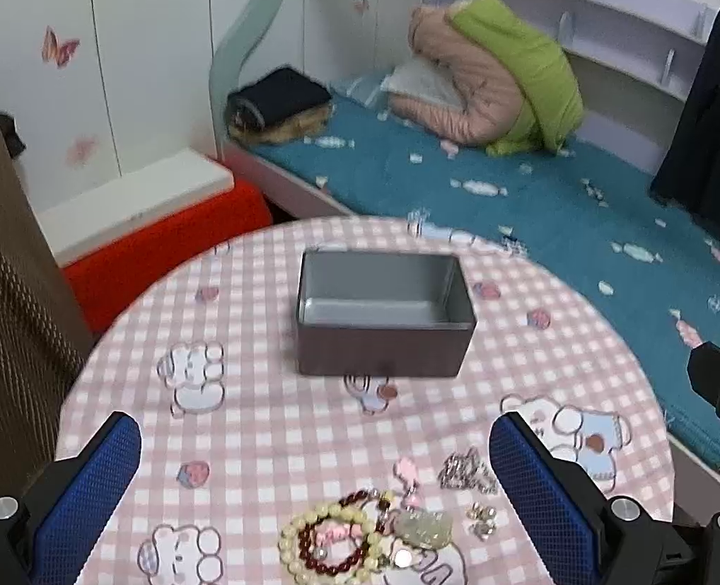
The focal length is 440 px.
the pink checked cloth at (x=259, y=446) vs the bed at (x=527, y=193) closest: The pink checked cloth
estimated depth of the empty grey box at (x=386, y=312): 43.5 cm
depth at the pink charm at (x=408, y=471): 30.7 cm
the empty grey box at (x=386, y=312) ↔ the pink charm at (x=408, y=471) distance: 17.2 cm
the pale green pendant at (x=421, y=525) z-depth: 27.4 cm
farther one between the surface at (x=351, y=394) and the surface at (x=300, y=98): The surface at (x=300, y=98)
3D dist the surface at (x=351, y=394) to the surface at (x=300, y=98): 123.2 cm
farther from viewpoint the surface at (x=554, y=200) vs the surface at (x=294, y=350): The surface at (x=554, y=200)
